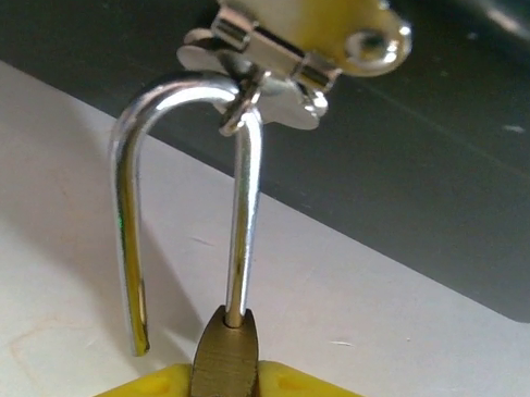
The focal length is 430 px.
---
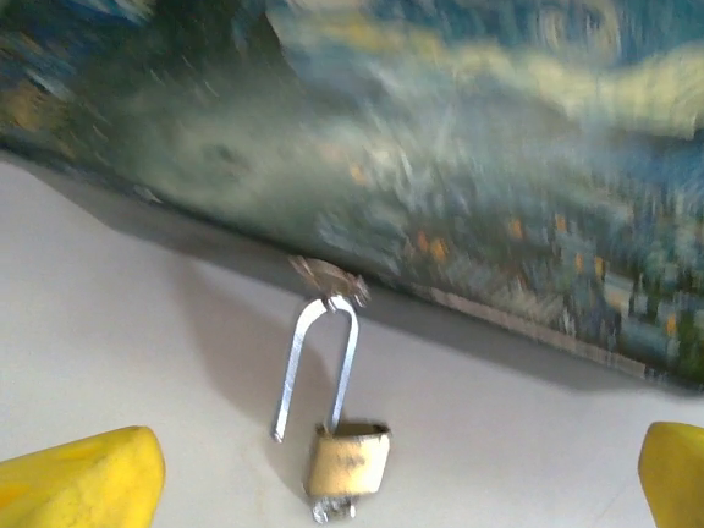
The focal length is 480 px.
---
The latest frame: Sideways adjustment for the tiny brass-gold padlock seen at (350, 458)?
0.018m left

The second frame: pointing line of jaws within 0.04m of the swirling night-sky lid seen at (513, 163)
no

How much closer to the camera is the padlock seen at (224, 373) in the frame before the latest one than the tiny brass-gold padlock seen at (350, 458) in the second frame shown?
0.093m

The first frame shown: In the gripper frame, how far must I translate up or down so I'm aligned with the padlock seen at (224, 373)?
0.009m up

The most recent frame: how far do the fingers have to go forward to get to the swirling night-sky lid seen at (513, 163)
0.073m

